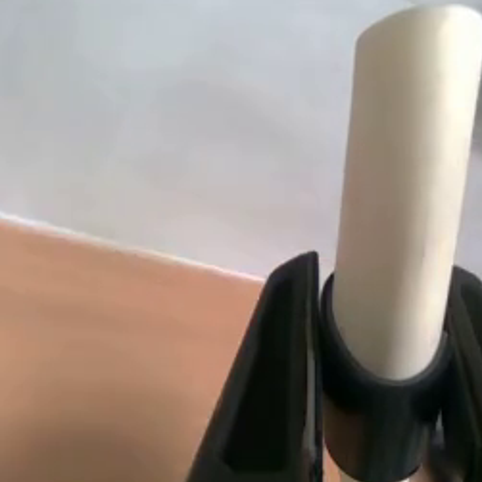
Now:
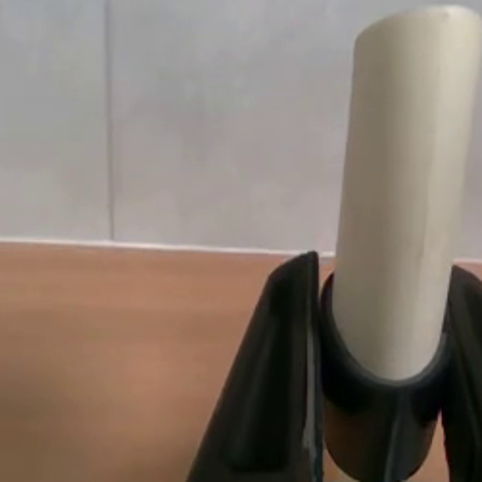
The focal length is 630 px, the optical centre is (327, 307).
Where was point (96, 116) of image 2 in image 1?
[3, 98]
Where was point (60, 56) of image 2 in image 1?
out of view
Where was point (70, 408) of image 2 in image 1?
out of view
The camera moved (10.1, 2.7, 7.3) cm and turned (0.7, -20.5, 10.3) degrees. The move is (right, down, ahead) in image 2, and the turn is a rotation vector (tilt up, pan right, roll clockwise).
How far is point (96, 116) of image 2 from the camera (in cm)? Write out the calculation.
Match in image 1: (3, 98)
Lens distortion: small
Corrected for the turn = (3, 98) rotated by (-0.7, 20.5, -10.3) degrees = (226, 165)
Shift in x = 226 − 96 = 130 px
Pixels from centre = 226 − 327 = -101 px
Depth = (focal length × move right − pixels from centre × move ahead) / shift = (630 × 10.1 − (-101) × 7.3) / 130 = (6363 − (-737.3)) / 130 = 7100.3 / 130 = 54.6 cm
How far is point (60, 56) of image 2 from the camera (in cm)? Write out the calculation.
Match in image 1: out of view, so can't triangulate
Estimated depth ≈ 51.3 cm
